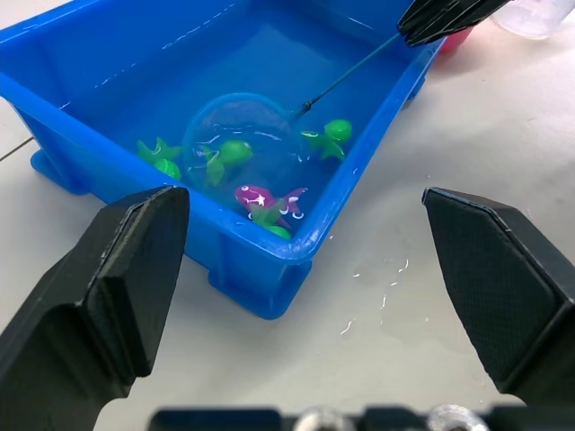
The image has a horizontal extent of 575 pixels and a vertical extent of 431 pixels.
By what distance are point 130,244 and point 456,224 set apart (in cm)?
7.1

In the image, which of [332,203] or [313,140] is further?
[313,140]

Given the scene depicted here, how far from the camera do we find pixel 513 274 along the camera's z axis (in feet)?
0.21

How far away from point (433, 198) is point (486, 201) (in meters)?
0.02

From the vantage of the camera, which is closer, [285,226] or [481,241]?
[481,241]

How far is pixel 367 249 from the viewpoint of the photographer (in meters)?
0.25

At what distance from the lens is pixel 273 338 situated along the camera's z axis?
20.5 centimetres

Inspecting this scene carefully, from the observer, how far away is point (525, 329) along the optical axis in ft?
0.20

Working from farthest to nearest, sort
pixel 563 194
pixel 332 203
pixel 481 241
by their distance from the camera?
pixel 563 194 > pixel 332 203 > pixel 481 241

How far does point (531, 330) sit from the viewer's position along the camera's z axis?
0.06 m

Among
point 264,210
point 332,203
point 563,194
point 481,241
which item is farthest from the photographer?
point 563,194

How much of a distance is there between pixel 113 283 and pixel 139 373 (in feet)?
0.07

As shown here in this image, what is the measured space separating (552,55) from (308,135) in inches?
16.60

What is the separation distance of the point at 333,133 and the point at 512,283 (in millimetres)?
198

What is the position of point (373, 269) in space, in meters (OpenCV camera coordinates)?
(0.060, 0.038, 0.239)

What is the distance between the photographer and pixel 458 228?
82 mm

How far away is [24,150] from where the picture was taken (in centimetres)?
23.9

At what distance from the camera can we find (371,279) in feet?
0.77

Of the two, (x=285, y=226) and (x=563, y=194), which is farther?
(x=563, y=194)

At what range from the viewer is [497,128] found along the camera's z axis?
1.180 ft

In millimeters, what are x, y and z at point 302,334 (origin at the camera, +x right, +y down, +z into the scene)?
(10, 72, 209)

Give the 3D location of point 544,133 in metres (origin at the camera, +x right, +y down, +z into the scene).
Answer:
(0.276, -0.085, 0.368)

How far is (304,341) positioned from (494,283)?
0.506 ft
